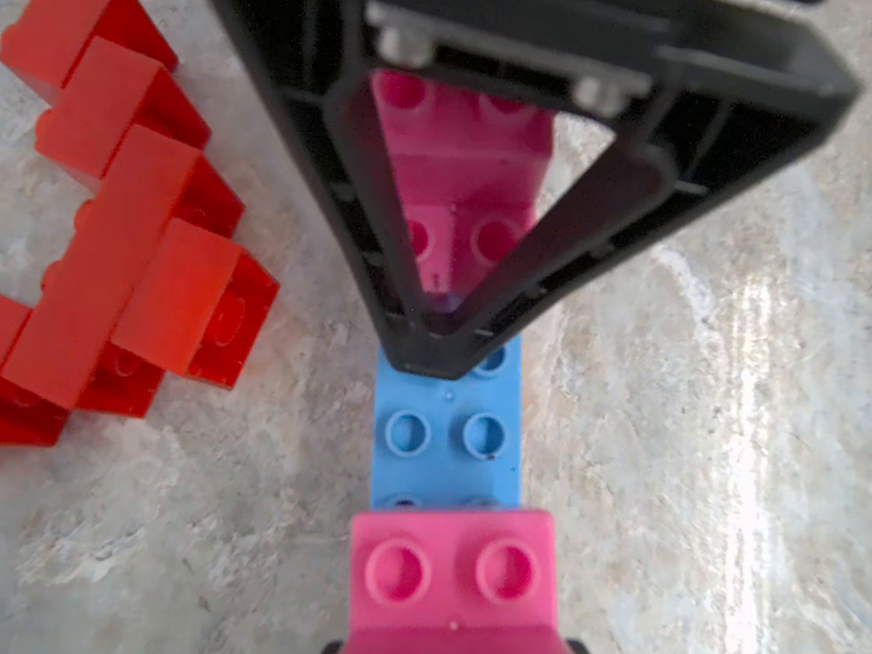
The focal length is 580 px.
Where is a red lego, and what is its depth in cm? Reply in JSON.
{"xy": [84, 5], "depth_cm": 14.6}
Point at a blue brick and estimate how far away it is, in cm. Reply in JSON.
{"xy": [446, 461], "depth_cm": 11.7}
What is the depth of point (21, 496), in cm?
15.6
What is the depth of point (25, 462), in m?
0.157
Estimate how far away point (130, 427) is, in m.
0.158
